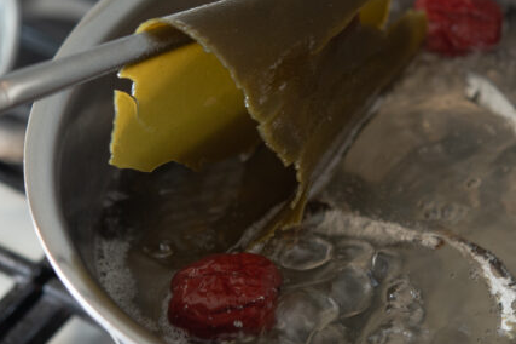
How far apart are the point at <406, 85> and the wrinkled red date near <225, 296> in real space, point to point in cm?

Around 10.9 cm

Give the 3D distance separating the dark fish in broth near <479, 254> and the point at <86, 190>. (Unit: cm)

Around 10.9 cm

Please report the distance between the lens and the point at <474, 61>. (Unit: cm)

Around 48.3 cm

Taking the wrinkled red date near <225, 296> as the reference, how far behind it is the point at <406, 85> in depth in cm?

Around 8.0 cm

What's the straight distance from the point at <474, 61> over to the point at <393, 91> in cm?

Around 2.8 cm

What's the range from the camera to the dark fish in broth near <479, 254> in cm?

Around 41.8 cm

